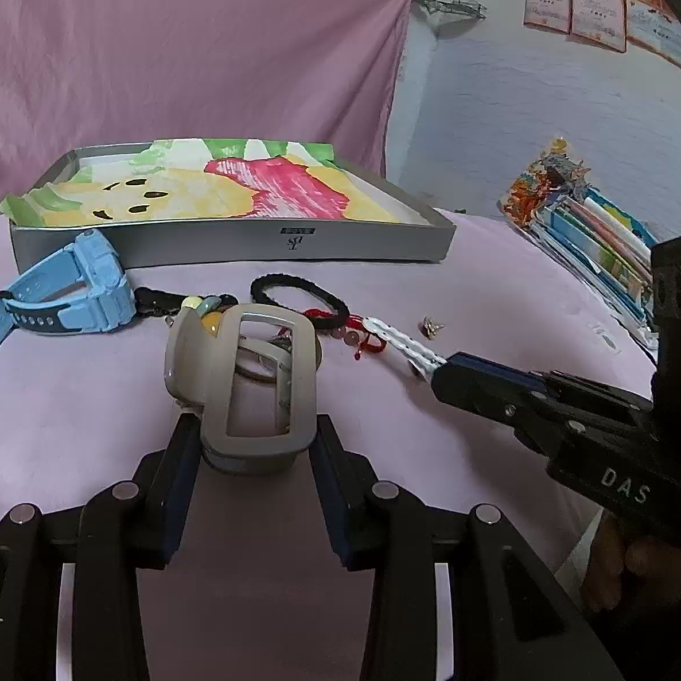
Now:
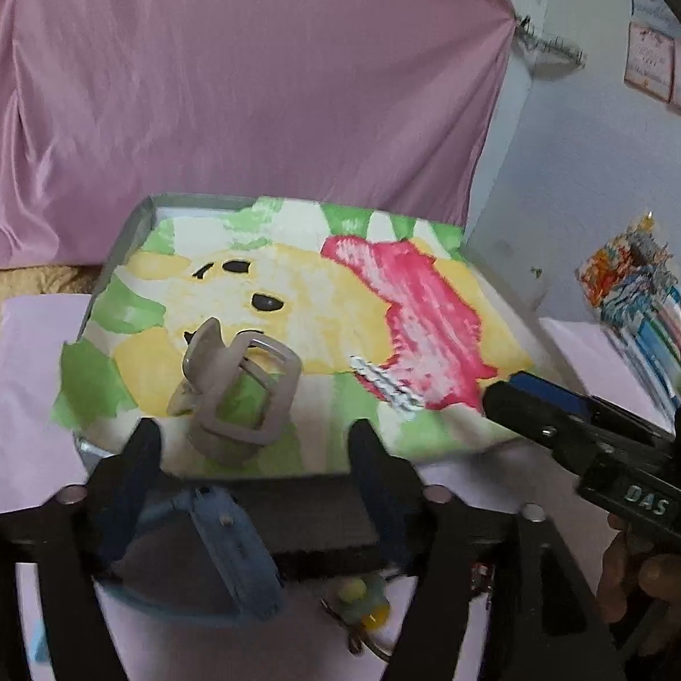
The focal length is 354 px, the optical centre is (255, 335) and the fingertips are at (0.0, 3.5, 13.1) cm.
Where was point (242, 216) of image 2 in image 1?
[143, 155]
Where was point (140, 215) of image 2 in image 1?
[66, 161]
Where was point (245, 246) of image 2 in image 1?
[144, 172]
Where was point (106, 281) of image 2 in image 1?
[41, 186]
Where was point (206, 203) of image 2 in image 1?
[116, 151]
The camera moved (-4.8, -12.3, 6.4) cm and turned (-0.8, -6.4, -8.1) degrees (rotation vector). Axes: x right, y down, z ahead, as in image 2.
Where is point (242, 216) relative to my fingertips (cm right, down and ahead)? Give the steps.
In image 1: (143, 155)
Lens distortion: too large to triangulate
Depth ≈ 30.6 cm
Right of the camera ≈ -1.1 cm
Down from the camera ≈ -10.8 cm
Offset = (right, down, depth) - fingertips = (-1.1, -10.8, 30.6) - (0.0, 3.5, 13.1) = (-1.1, -14.3, 17.5) cm
Is that point where the fingertips would close? no
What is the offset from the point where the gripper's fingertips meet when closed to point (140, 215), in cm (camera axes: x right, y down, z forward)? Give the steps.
In image 1: (66, 161)
Lens distortion: too large to triangulate
Depth ≈ 26.8 cm
Right of the camera ≈ -9.4 cm
Down from the camera ≈ -9.9 cm
Offset = (right, down, depth) - fingertips = (-9.4, -9.9, 26.8) - (0.0, 3.5, 13.1) = (-9.4, -13.4, 13.7) cm
Is that point where the fingertips would close? no
